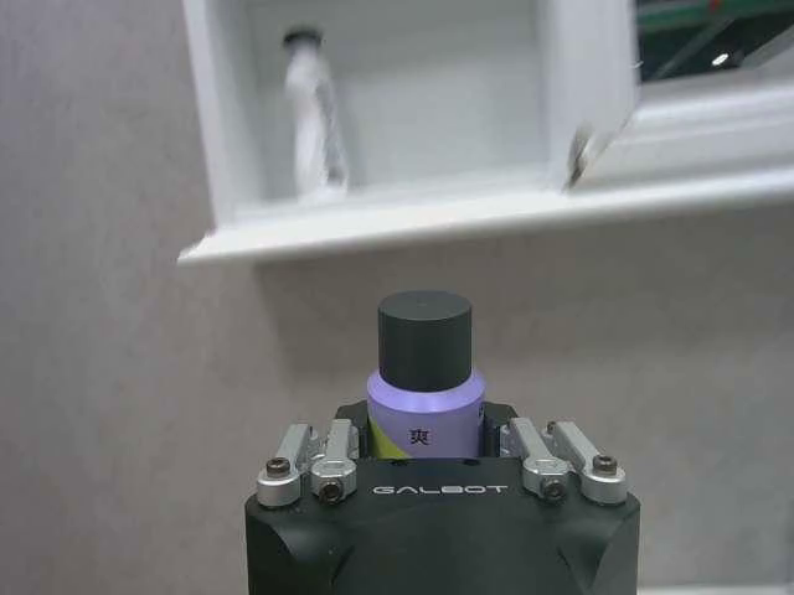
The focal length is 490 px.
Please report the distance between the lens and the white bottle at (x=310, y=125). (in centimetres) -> 38.4
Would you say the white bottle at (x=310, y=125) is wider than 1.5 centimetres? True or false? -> true
